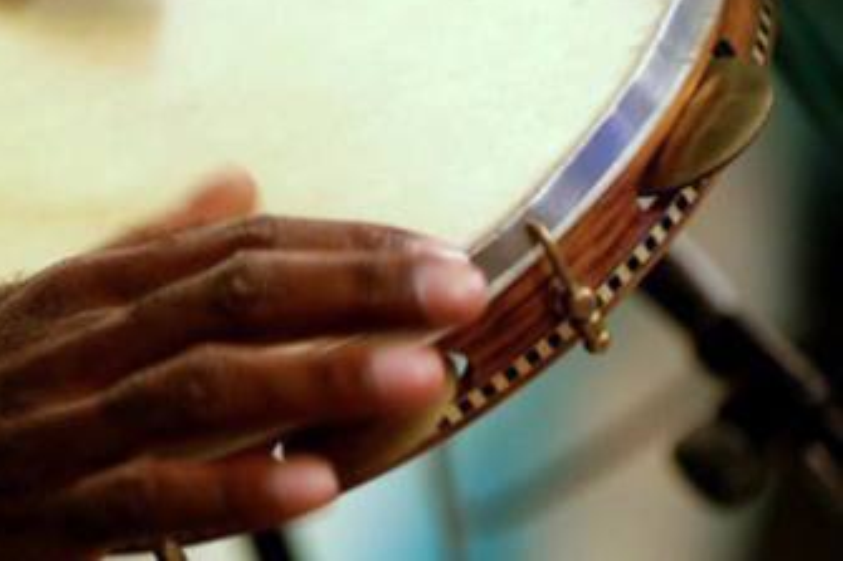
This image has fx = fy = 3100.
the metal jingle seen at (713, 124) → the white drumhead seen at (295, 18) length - 15.5 cm
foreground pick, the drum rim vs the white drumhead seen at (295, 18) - the drum rim
